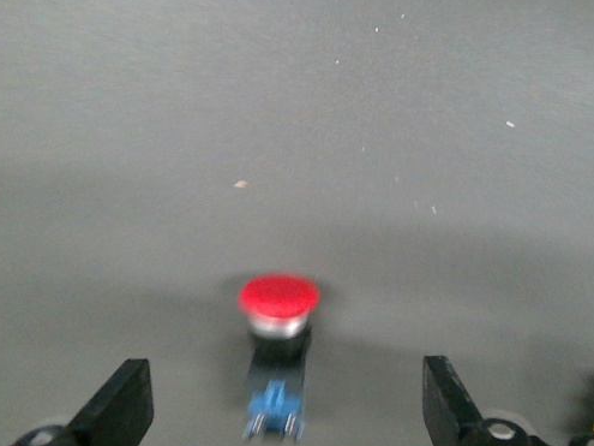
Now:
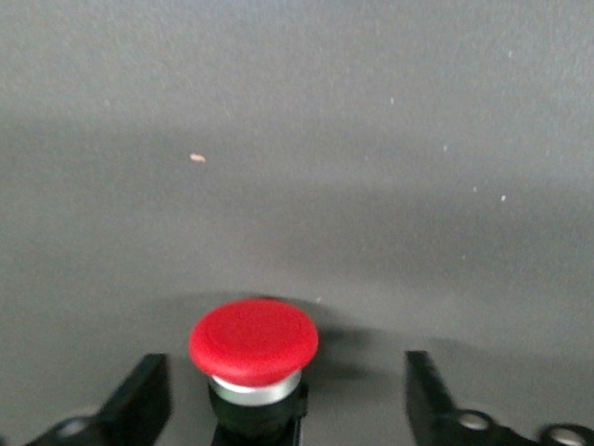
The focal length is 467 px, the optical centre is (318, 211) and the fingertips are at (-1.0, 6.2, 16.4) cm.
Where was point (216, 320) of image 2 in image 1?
[255, 283]
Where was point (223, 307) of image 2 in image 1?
[259, 276]
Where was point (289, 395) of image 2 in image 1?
[300, 330]
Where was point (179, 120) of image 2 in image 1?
[230, 160]
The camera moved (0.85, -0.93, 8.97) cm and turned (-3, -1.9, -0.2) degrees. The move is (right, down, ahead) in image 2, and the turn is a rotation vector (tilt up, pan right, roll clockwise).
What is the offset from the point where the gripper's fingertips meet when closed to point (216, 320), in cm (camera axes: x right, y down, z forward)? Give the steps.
Match in image 1: (255, 283)
Lens distortion: small
Without the rotation = (255, 283) rotated by (3, 1.9, 0.2) degrees = (271, 258)
Parallax in y = 258 - 320 = -62 px
Pixels from centre = 258 - 211 = 47 px
Depth = (focal length × move down - pixels from centre × move ahead) / parallax = (467 × (-0.93) - 47 × 8.97) / (-62) = (-434.31 - 421.59) / (-62) = -855.9 / (-62) = 13.8 cm
Right of the camera = (x - centre x) × depth / focal length = (216 - 318) × 13.8 / 467 = -3.0 cm
Down from the camera = (y - centre y) × depth / focal length = (320 - 211) × 13.8 / 467 = 3.2 cm
From the fingertips = (right, down, depth) - fingertips = (-3.0, 3.2, 13.8) - (-1.0, 6.2, 16.4) = (-2.0, -3.0, -2.6) cm
Between the fingers? no
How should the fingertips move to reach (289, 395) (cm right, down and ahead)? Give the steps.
Match in image 1: (300, 330)
Lens distortion: small
Without the rotation = (300, 330) rotated by (3, 1.9, 0.2) degrees = (315, 304)
Parallax in y = 304 - 395 = -91 px
Pixels from centre = 304 - 211 = 93 px
Depth = (focal length × move down - pixels from centre × move ahead) / parallax = (467 × (-0.93) - 93 × 8.97) / (-91) = (-434.31 - 834.21) / (-91) = -1268.52 / (-91) = 13.9 cm
Right of the camera = (x - centre x) × depth / focal length = (289 - 318) × 13.9 / 467 = -0.9 cm
Down from the camera = (y - centre y) × depth / focal length = (395 - 211) × 13.9 / 467 = 5.5 cm
From the fingertips = (right, down, depth) - fingertips = (-0.9, 5.5, 13.9) - (-1.0, 6.2, 16.4) = (0.1, -0.7, -2.5) cm
Between the fingers? yes
